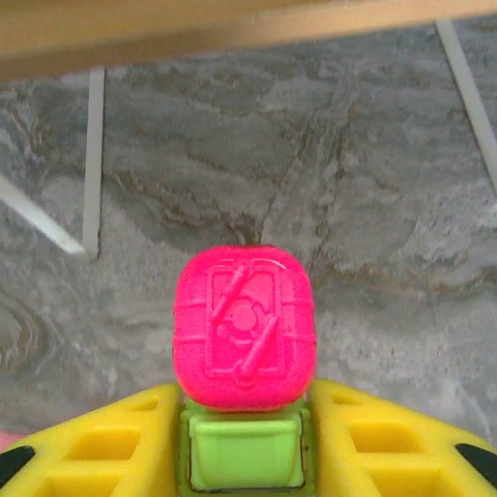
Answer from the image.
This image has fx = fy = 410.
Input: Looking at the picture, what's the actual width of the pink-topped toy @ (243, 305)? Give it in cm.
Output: 2.4
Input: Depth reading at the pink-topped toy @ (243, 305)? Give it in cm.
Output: 7.0
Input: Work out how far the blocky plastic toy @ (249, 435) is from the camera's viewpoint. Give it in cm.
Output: 6.9
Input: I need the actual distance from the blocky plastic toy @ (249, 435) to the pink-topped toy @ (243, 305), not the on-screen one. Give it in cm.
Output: 2.2
